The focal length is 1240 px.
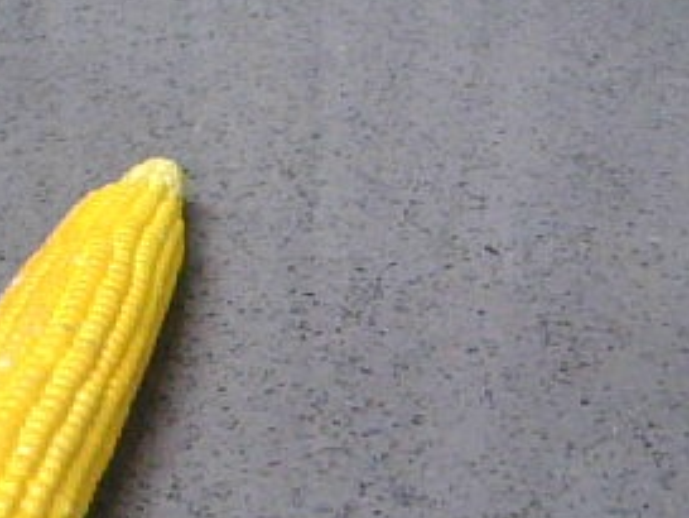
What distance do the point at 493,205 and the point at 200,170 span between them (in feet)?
0.377

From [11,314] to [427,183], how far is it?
188 mm

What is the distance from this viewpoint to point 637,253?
1.522 feet

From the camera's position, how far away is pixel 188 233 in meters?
0.457

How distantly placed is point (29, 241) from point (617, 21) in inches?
11.96

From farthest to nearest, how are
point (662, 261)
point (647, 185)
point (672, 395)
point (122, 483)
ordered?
point (647, 185) → point (662, 261) → point (672, 395) → point (122, 483)

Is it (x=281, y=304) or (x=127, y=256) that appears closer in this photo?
(x=127, y=256)

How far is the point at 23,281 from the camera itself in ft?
1.218

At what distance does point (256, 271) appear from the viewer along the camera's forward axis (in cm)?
44.4

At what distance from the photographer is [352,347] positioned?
1.375 ft

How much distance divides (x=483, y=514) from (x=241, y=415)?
0.261ft

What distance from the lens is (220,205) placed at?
18.53 inches

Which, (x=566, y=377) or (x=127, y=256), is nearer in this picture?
(x=127, y=256)

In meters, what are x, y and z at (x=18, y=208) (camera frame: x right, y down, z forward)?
(-0.121, -0.019, 0.462)

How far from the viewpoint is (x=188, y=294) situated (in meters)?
0.434

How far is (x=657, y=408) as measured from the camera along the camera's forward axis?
0.407 m

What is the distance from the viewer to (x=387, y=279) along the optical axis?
446mm

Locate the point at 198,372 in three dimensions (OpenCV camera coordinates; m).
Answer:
(-0.047, 0.036, 0.407)

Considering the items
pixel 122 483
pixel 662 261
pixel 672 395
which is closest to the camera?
pixel 122 483

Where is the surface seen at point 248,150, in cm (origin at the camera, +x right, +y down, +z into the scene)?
(-3.9, -4.3, 49.8)

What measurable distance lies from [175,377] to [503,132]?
18.7 centimetres

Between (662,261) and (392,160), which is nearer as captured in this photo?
(662,261)

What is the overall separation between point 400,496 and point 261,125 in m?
0.191
